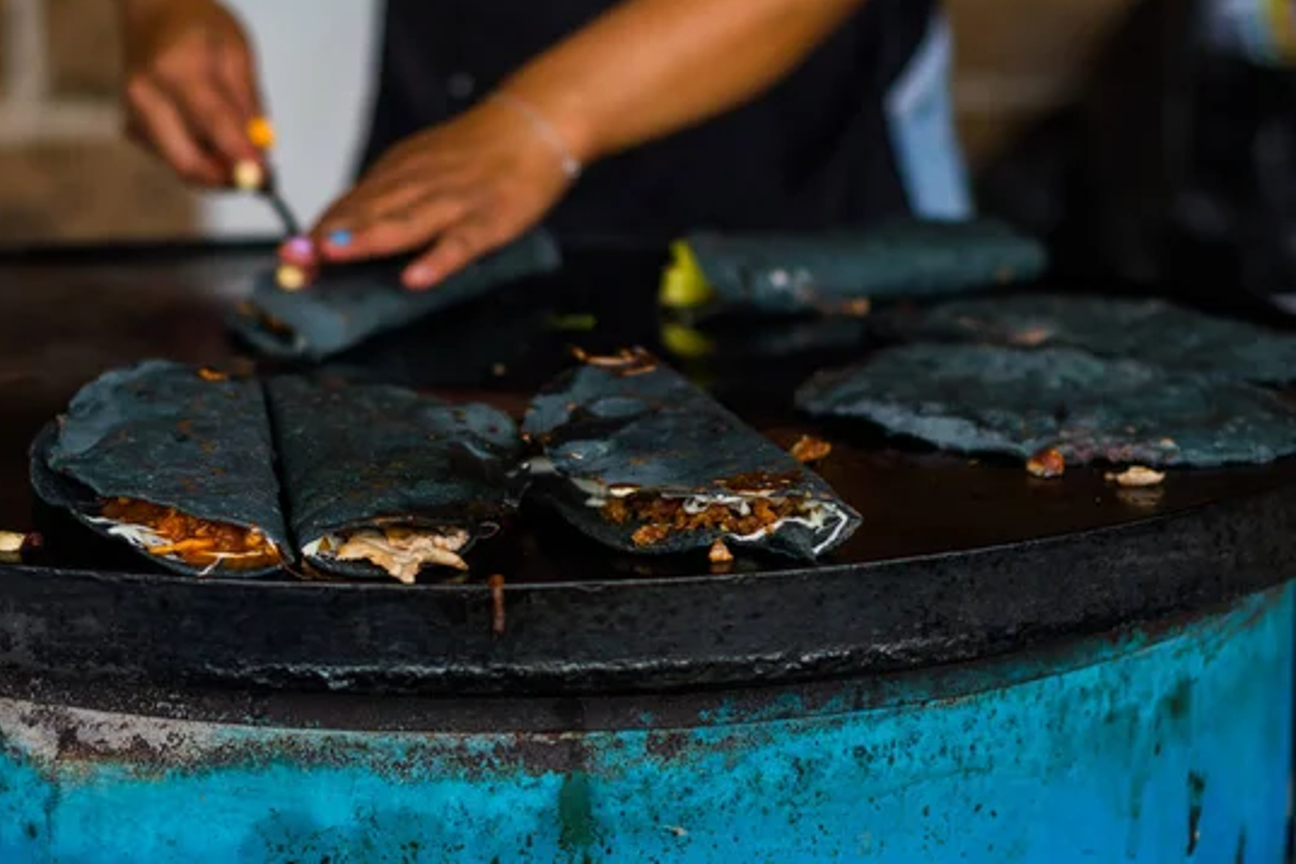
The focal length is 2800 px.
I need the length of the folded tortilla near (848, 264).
22.0 cm end to end.

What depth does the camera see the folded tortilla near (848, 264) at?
162.6 cm or so.

